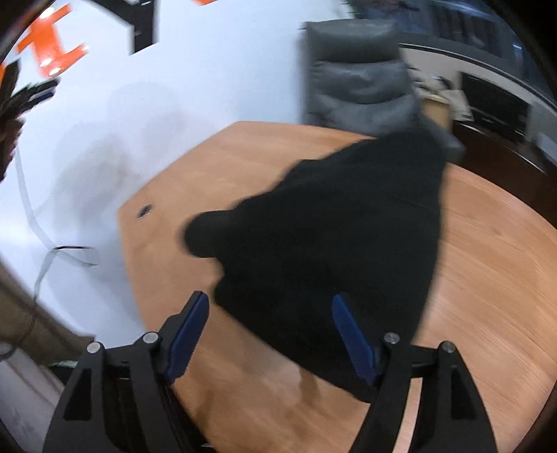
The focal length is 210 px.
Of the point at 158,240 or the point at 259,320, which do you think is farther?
the point at 158,240

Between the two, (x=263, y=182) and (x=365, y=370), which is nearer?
(x=365, y=370)

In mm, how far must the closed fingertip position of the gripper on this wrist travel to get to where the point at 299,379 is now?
126

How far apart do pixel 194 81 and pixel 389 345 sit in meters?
1.01

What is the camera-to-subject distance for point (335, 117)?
39.45 inches

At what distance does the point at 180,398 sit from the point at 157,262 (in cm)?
25.3

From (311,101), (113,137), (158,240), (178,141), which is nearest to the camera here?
(158,240)

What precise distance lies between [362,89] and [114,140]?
1.19m

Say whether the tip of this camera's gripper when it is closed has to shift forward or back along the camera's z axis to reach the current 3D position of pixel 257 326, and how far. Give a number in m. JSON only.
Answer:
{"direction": "forward", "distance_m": 0.105}

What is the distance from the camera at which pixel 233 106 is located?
2.872ft

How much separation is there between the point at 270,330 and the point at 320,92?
1212 millimetres

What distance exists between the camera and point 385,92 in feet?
2.70

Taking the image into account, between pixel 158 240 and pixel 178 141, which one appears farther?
pixel 178 141

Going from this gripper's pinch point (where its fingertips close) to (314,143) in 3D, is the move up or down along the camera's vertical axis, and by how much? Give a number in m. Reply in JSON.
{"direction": "up", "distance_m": 0.264}

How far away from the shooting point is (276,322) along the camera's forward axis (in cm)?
22.6

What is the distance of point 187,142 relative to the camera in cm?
82.1

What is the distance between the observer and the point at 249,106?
93.1 centimetres

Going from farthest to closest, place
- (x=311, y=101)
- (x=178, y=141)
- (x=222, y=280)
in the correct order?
(x=311, y=101) > (x=178, y=141) > (x=222, y=280)

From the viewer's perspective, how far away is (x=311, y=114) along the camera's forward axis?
1.07 meters

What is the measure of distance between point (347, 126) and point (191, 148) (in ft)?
2.65

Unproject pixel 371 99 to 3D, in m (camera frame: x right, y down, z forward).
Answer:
(0.535, -0.733, 0.884)

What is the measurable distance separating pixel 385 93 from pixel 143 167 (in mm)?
1235

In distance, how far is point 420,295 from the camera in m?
0.18

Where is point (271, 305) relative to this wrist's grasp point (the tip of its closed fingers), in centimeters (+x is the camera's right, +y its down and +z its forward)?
(-0.2, 4.5, 11.1)

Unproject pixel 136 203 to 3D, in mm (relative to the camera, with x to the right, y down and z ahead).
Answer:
(-456, -110, 605)

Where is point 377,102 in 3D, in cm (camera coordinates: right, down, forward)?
(56.6, -72.3, 88.4)

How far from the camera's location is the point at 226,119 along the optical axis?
2.922ft
